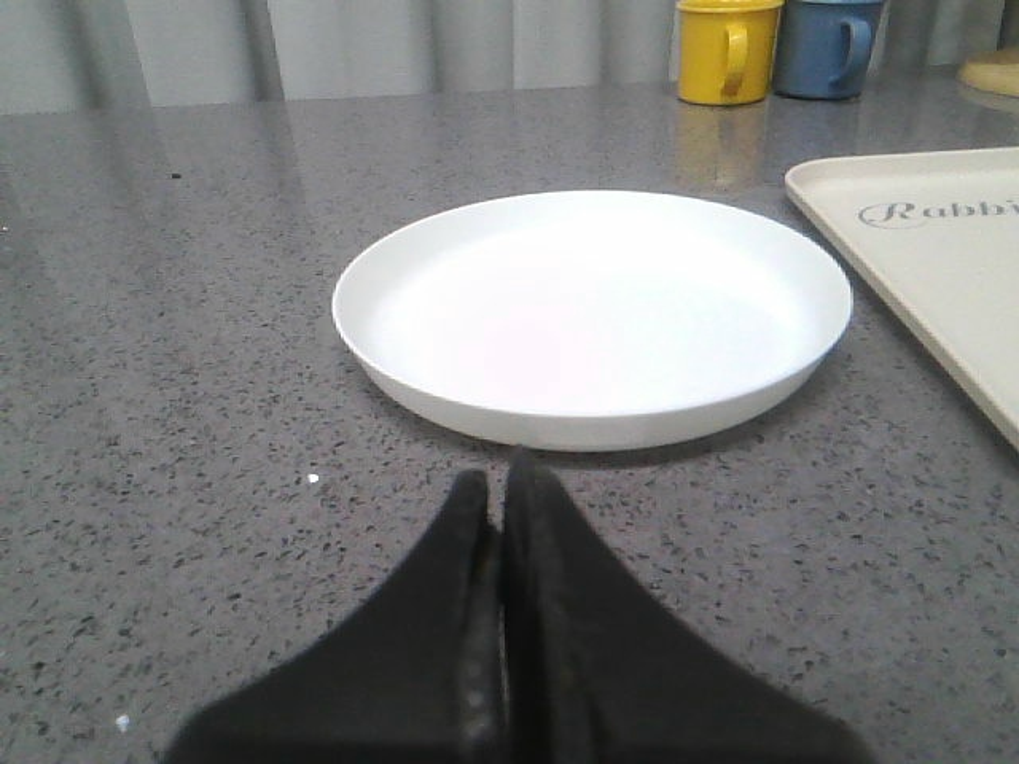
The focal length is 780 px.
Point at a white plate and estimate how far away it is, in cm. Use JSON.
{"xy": [593, 312], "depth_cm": 30.6}
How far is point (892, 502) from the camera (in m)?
0.206
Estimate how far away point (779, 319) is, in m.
0.290
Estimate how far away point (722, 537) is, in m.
0.197
